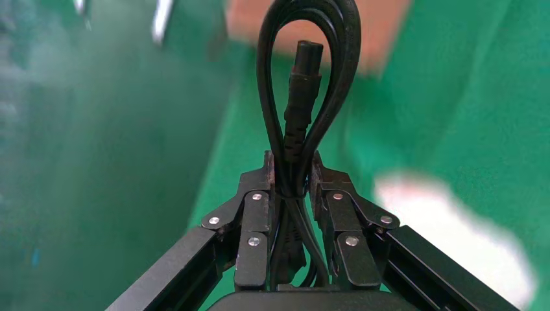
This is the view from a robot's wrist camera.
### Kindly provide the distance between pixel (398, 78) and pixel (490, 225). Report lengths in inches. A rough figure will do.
6 inches.

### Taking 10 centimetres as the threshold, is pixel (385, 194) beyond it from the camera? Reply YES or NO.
YES.

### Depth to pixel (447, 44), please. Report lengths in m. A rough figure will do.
0.27 metres.

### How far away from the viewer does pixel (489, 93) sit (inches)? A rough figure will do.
10 inches.

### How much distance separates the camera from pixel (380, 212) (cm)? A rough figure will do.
11 centimetres.

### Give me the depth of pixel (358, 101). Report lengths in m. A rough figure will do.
0.31 metres.

